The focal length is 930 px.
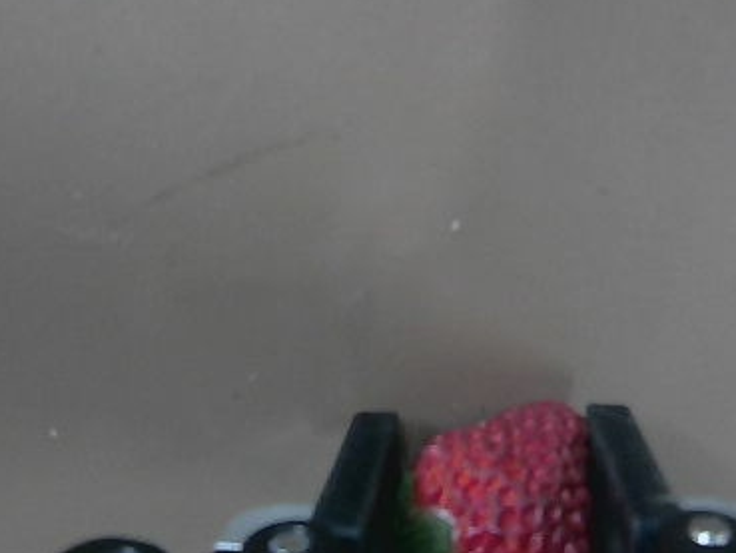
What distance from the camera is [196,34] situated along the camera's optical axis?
12.2 centimetres

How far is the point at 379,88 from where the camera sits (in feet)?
0.417

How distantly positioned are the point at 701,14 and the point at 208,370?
89mm

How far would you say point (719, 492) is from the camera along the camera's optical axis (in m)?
0.167

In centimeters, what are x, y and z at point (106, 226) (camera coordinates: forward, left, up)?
(13.3, 3.6, 0.7)

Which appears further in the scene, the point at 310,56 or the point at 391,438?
the point at 391,438

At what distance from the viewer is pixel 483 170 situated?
0.134 m

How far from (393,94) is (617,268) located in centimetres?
4.5

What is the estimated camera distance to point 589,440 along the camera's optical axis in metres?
0.146

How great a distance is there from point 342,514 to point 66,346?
0.163ft

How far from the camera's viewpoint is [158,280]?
5.40 inches

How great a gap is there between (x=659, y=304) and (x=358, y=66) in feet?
0.204

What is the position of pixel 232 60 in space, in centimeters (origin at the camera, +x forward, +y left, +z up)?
(12.4, 1.8, 2.9)

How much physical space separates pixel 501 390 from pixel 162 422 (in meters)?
0.054

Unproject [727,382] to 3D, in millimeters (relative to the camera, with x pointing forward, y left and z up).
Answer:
(156, -61, -18)

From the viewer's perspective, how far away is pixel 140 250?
135 mm

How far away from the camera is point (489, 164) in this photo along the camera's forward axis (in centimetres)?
13.4

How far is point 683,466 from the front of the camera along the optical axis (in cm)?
16.3

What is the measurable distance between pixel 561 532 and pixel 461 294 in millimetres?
37

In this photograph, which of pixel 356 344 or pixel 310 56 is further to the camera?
pixel 356 344
